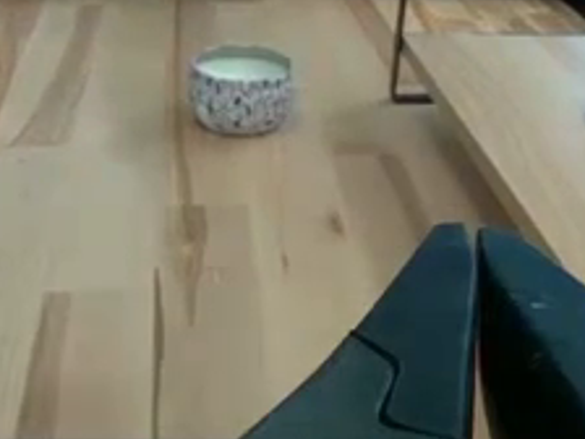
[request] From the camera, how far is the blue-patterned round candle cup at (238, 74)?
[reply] 50.2 cm.
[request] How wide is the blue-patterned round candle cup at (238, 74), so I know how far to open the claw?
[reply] 5.5 cm.
